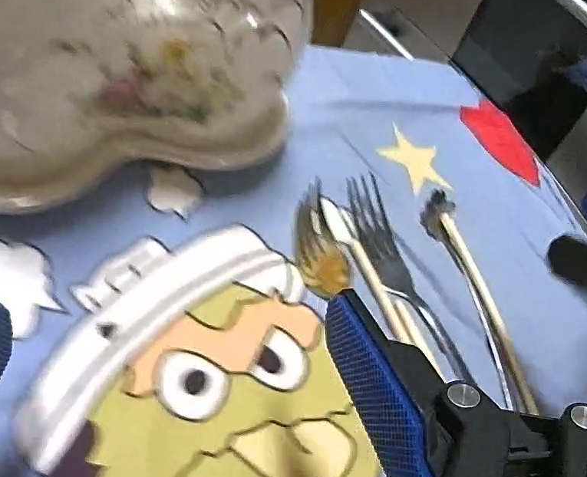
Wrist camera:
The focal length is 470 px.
**Question:** Which one is more in the foreground, the point at (x=34, y=292) or the point at (x=572, y=166)?
**Answer:** The point at (x=34, y=292)

**Question:** Which one is more in the foreground, the point at (x=450, y=341) or the point at (x=268, y=406)?
**Answer:** The point at (x=268, y=406)

**Question:** Which one is more in the foreground, the point at (x=130, y=359) or the point at (x=298, y=324)?
**Answer:** The point at (x=130, y=359)

**Question:** Please report the distance between the lens and the point at (x=123, y=284). Answer in centimetres. Roughly is fine. Spell it out.
**Answer:** Eighteen centimetres

